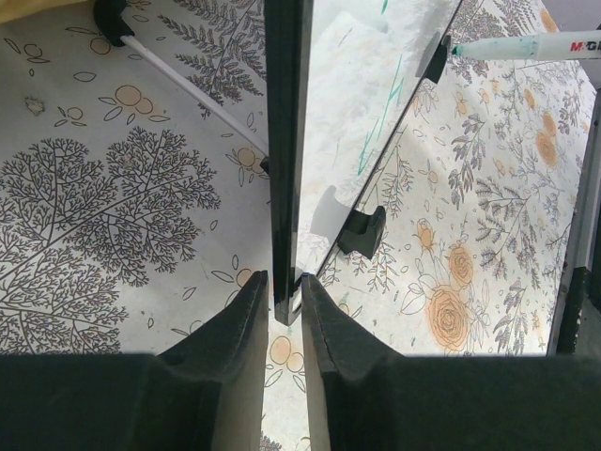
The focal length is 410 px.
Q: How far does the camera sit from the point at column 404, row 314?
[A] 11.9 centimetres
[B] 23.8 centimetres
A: [B] 23.8 centimetres
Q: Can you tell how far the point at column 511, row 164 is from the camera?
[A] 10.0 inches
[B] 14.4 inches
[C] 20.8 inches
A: [B] 14.4 inches
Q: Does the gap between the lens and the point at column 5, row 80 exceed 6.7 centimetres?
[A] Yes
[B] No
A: [A] Yes
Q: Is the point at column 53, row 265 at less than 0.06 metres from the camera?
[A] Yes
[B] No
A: [B] No
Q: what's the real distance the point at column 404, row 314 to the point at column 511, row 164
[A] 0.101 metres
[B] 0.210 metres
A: [B] 0.210 metres
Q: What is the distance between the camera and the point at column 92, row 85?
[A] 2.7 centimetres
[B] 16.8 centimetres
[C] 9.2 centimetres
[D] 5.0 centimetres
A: [B] 16.8 centimetres
